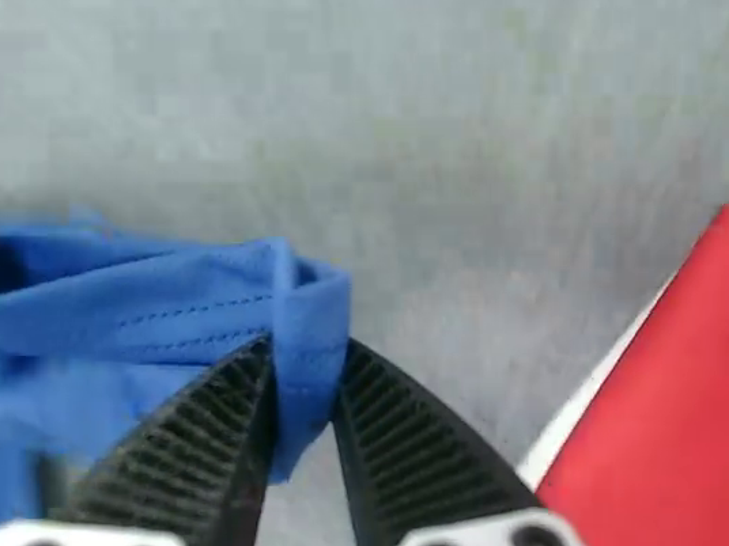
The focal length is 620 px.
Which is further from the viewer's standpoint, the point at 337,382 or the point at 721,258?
the point at 721,258

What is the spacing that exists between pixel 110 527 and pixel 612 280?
17.6cm

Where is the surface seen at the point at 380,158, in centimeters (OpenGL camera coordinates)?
(0.5, 3.7, -19.8)

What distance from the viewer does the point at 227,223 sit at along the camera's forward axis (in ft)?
0.654

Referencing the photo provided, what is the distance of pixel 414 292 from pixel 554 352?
0.052m

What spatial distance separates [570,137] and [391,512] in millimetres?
149

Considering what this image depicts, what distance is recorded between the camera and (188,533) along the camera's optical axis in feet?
0.261

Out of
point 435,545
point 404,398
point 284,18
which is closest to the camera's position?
point 435,545

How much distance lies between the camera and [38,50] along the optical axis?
186 millimetres

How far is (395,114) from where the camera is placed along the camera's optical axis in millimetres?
195

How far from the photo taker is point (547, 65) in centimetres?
19.4

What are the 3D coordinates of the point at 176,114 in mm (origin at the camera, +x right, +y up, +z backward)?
(-59, 50, -192)

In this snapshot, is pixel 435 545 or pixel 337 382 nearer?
pixel 435 545

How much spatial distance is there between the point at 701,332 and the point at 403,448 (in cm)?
13.7

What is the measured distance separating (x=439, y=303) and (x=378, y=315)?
0.021 meters

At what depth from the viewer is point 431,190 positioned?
20.1 cm

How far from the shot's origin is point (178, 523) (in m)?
0.080

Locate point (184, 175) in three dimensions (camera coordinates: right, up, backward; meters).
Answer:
(-0.058, 0.031, -0.196)

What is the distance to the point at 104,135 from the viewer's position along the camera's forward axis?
0.630 ft

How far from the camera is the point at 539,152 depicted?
0.200 metres

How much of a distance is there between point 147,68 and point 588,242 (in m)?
0.152

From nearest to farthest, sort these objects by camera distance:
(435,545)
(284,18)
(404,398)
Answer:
(435,545)
(404,398)
(284,18)
